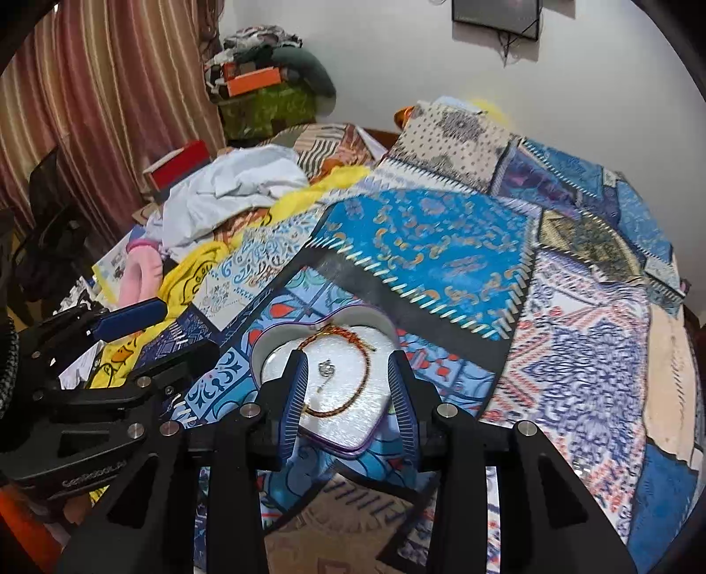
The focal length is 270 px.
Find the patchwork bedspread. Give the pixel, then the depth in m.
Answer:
(441, 247), 0.263 m

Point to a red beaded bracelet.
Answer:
(360, 384)

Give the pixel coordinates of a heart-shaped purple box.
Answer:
(264, 348)

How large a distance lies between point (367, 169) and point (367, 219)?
30.3 cm

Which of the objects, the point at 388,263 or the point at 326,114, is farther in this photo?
the point at 326,114

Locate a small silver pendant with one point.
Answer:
(325, 367)

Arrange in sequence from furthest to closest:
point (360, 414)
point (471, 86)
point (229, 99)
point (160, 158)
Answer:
point (160, 158) → point (229, 99) → point (471, 86) → point (360, 414)

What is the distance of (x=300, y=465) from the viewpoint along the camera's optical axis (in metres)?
0.147

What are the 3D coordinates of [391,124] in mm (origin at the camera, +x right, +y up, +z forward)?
(272, 968, 1346)

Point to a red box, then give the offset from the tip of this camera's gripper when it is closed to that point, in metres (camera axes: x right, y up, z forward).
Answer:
(181, 165), offset (-0.655, 0.545, 0.737)

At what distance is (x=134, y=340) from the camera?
407 millimetres

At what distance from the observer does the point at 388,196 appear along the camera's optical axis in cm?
29.9

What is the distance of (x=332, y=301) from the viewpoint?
0.232 metres

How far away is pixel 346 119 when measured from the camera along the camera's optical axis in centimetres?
145.9

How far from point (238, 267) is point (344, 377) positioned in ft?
0.666

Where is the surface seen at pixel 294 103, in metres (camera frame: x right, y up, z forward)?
(-0.286, 1.088, 1.285)

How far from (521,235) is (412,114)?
15.91 inches

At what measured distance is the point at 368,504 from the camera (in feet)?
0.371

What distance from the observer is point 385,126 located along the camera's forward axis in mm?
1370

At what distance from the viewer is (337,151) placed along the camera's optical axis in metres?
0.864

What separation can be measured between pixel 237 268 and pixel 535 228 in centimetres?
40.7

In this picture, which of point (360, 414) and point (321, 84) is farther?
point (321, 84)
